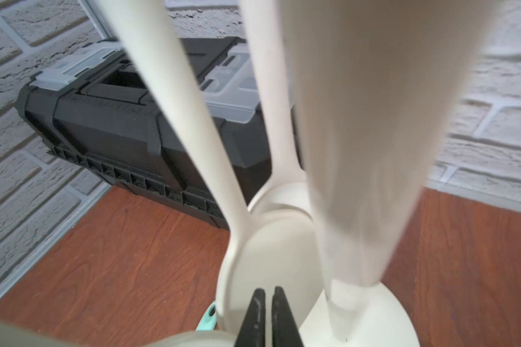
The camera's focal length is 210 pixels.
**Question:** Describe the move, relative to the hand, that would put the fingertips at the black toolbox near (85, 103). Answer in millimeters.
**Answer:** Left: 208 mm, up: 57 mm, forward: 180 mm.

**Question:** Homework: given the wrist camera view, must the robot's hand move up or down to point directly at the teal handle near (207, 323)?
**Answer:** Down.

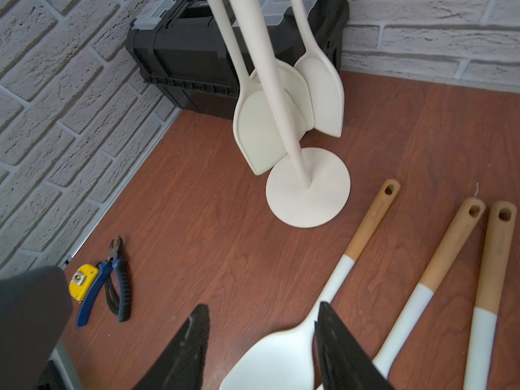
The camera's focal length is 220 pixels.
**Question:** Describe the move, relative to the hand, that would put the fingertips at the black toolbox near (180, 53). Answer in millimeters.
**Answer:** Left: 150 mm, up: 118 mm, forward: 383 mm.

